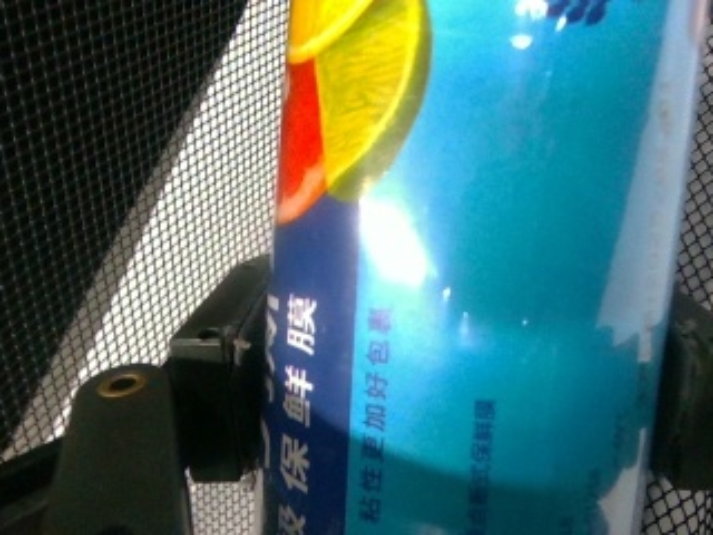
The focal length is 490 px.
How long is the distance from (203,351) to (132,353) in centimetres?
18.9

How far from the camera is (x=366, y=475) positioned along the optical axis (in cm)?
6.0

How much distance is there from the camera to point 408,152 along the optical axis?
0.178 ft

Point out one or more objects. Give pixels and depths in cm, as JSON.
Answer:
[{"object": "pack", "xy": [520, 279], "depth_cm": 5.4}]

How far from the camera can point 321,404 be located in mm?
63

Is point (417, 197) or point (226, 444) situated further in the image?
point (226, 444)

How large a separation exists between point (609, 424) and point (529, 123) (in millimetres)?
39

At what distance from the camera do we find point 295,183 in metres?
0.063

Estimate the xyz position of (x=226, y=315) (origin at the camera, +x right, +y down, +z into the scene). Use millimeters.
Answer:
(-21, 8, 80)

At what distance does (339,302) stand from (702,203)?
131 millimetres

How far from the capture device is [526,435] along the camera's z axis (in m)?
0.057

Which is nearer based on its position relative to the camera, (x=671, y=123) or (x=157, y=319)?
(x=671, y=123)

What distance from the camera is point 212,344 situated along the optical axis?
72 mm

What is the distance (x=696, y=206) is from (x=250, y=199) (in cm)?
17.5

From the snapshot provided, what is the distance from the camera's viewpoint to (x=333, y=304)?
0.060m

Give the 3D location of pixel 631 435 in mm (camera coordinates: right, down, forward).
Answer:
(36, 22, 61)

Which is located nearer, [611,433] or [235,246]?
[611,433]

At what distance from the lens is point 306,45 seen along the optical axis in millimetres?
60
